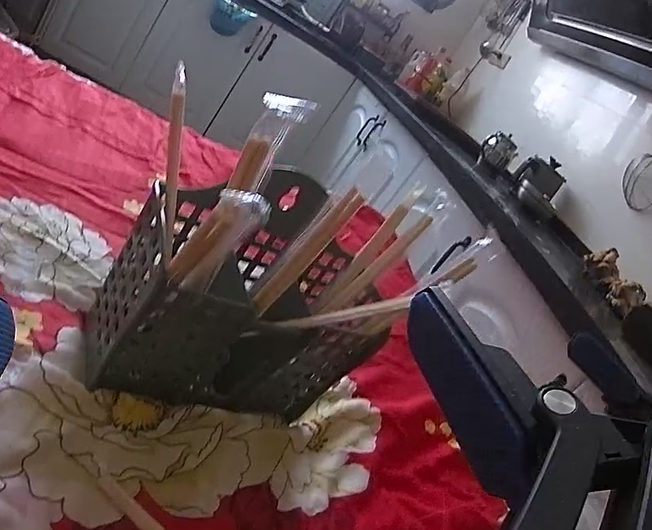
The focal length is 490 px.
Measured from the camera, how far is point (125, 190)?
0.442m

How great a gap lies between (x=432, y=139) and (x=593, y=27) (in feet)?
2.875

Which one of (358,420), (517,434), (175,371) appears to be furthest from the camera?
(358,420)

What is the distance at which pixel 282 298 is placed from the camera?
32.1 cm

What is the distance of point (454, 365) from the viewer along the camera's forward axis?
0.327ft

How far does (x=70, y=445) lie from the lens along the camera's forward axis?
235 millimetres

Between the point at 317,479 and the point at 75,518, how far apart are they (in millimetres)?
187

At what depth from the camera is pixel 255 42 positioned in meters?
1.761

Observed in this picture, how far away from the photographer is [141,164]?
50.0 centimetres

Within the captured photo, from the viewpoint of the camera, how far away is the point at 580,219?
4.562 feet

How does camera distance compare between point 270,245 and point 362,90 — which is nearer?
point 270,245

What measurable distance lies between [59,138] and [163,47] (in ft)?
5.008

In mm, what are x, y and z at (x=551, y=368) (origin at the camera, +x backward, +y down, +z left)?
(-682, 169, -353)

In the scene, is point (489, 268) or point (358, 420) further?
point (489, 268)

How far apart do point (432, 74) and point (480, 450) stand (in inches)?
89.16

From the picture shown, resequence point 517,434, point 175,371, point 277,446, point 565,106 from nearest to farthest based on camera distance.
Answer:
point 517,434 < point 175,371 < point 277,446 < point 565,106

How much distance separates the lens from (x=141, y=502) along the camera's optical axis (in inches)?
9.61

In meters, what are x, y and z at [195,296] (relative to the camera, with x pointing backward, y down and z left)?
(-0.249, 0.017, 0.068)

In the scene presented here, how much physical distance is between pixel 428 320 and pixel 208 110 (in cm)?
197.8

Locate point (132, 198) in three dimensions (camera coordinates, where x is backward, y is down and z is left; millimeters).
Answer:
(-439, -62, 186)

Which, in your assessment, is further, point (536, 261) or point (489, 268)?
point (489, 268)

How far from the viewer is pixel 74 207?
37.5cm

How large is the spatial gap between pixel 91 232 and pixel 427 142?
1.040 meters
